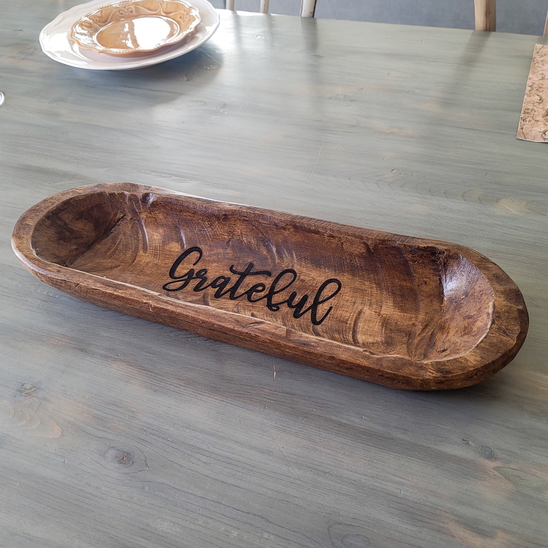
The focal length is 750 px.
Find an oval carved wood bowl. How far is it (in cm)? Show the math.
Pixel: (281, 283)
Edges: (16, 225), (523, 336)
Span in pixels = sqrt((523 - 16)^2 + (336 - 225)^2) = 519 px
Actual span ≈ 47.0 cm
Depth = focal length * actual span / span in pixels = 750 * 47.0 / 519 = 67.9 cm
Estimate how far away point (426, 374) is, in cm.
57.0
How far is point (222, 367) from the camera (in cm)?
63.8
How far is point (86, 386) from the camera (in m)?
0.634
